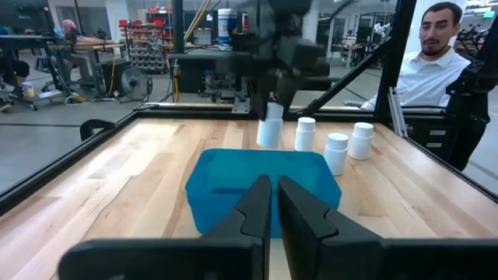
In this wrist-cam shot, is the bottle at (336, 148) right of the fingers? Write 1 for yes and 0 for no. 1
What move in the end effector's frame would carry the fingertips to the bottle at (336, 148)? 5.6 inches right, 4.3 inches down and 12.9 inches forward
